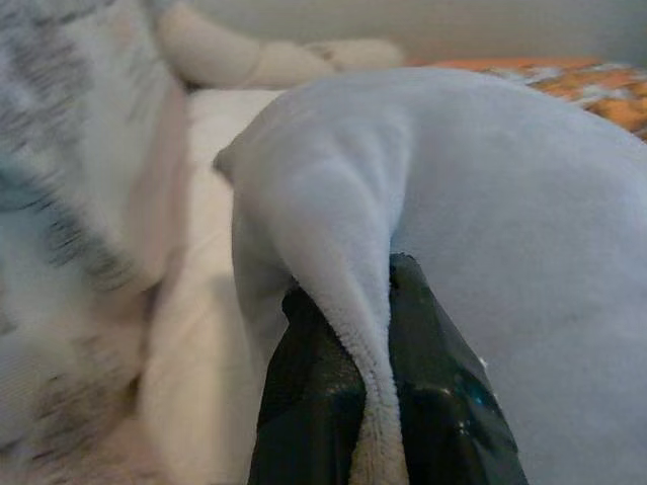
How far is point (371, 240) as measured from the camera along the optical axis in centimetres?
7.3

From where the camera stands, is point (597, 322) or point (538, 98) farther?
point (538, 98)

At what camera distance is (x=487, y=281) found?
0.097 meters

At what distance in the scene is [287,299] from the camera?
7.5cm

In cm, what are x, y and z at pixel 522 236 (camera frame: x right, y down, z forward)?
(5.0, -0.1, 10.3)

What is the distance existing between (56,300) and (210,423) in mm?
156

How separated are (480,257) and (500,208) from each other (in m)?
0.017

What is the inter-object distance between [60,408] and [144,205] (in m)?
0.346

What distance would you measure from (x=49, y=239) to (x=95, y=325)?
0.074 m

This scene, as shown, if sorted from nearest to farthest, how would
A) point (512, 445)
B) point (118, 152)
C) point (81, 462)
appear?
point (512, 445), point (81, 462), point (118, 152)

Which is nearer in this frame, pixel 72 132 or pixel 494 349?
pixel 494 349

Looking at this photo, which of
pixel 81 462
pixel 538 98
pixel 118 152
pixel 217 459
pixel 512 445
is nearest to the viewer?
pixel 512 445

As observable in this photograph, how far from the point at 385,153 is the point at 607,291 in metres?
0.061

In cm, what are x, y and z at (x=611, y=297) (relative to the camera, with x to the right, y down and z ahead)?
(6.6, 1.3, 9.3)

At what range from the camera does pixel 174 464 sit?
1.028 feet

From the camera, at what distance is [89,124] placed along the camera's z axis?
0.427m

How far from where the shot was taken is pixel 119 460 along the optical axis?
10.77 inches

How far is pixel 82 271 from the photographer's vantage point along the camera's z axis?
0.302 m

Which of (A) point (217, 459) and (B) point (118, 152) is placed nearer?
(A) point (217, 459)

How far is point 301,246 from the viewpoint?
2.86 inches

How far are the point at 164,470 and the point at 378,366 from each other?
1.040 ft

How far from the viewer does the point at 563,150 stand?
0.400ft

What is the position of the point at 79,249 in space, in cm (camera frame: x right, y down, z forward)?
(-18.2, 0.6, 30.6)
